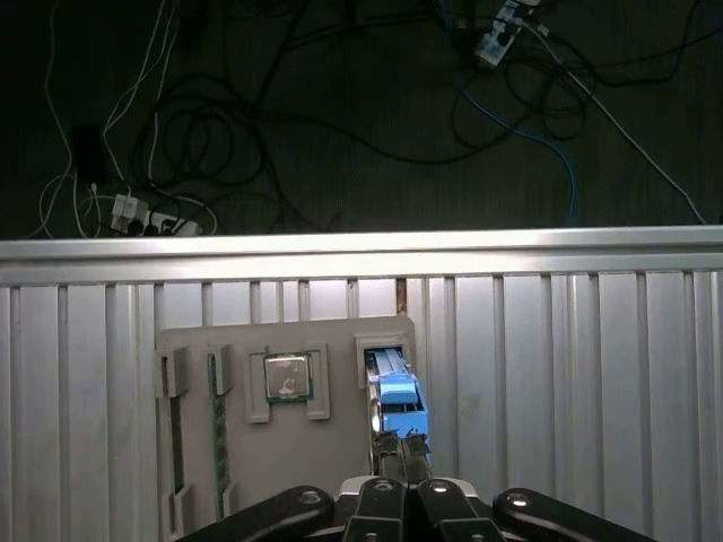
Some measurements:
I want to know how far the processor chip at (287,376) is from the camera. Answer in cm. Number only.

34.1

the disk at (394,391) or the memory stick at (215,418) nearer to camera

disk

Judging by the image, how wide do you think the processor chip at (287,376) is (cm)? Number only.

3.5

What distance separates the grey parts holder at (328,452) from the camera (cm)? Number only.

35.2

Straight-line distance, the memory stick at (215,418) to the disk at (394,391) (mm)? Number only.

187

